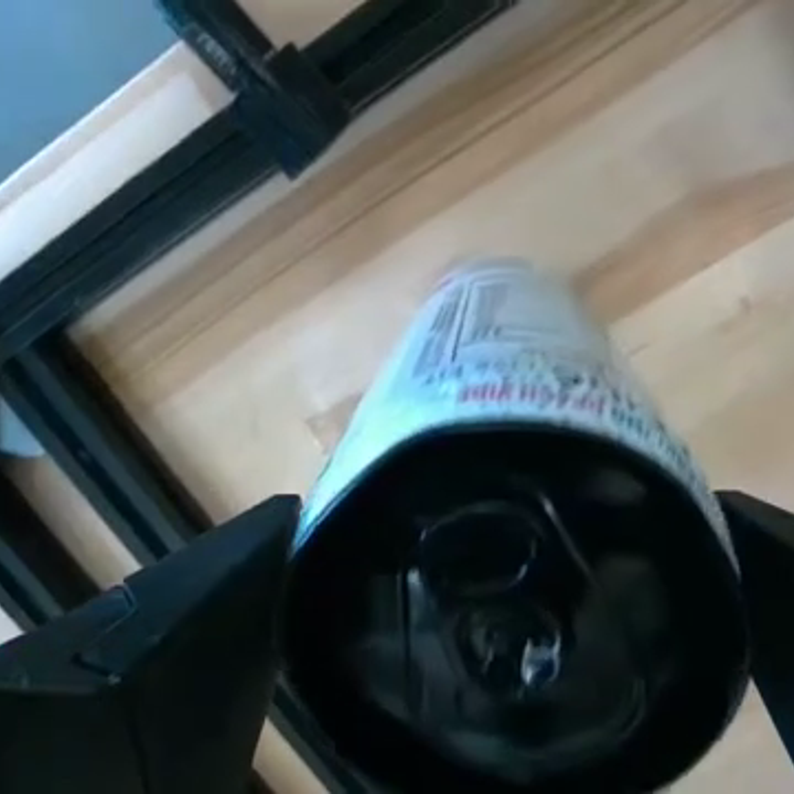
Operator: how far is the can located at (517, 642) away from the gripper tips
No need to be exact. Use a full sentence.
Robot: The straight-line distance between the gripper tips and the can is 3 cm.
